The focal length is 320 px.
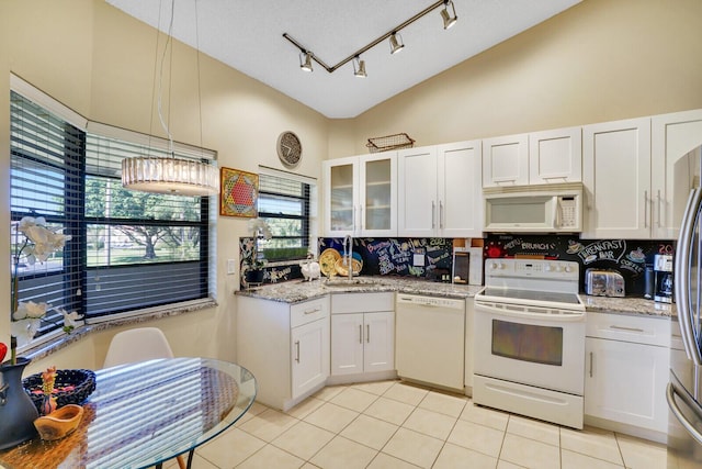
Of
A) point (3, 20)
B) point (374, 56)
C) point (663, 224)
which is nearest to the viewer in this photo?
point (3, 20)

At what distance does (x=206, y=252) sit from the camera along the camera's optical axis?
2643 millimetres

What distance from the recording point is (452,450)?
6.65 ft

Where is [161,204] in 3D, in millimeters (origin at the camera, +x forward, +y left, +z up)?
(2336, 1387, 217)

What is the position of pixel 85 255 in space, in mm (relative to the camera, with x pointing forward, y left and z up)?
(1945, 1624, -127)

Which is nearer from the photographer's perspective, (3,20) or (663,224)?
(3,20)

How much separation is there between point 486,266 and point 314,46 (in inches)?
95.2

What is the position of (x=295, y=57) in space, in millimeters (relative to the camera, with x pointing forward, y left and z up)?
(2688, 467, 1489)

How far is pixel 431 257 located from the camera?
3359 millimetres

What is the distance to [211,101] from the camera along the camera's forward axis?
8.39ft

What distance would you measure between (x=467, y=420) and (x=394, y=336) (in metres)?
0.86

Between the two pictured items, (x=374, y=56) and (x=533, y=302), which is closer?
(x=533, y=302)

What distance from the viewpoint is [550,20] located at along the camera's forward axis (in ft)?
9.19

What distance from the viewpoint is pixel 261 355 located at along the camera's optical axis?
262 centimetres

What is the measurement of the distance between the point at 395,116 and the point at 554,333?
260 cm

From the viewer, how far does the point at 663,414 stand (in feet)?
6.74

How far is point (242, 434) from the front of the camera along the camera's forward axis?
86.6 inches

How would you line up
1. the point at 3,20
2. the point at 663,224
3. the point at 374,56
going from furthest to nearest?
the point at 374,56 → the point at 663,224 → the point at 3,20

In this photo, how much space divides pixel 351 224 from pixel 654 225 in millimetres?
2473

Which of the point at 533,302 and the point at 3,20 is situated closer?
the point at 3,20

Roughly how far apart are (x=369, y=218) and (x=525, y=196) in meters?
1.49

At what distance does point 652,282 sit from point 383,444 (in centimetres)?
232

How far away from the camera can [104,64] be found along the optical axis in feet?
6.37
